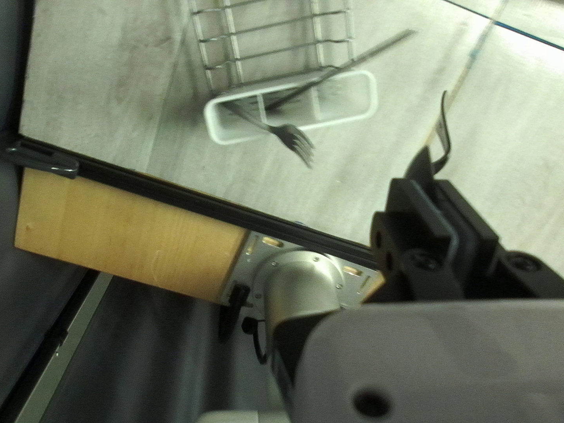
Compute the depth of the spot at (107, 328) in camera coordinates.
about 74.9 cm
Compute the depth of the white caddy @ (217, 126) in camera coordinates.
about 41.0 cm
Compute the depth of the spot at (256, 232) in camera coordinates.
about 55.4 cm
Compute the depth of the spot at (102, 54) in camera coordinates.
about 45.4 cm
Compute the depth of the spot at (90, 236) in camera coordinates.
about 54.8 cm
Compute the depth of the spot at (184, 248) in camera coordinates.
about 56.4 cm
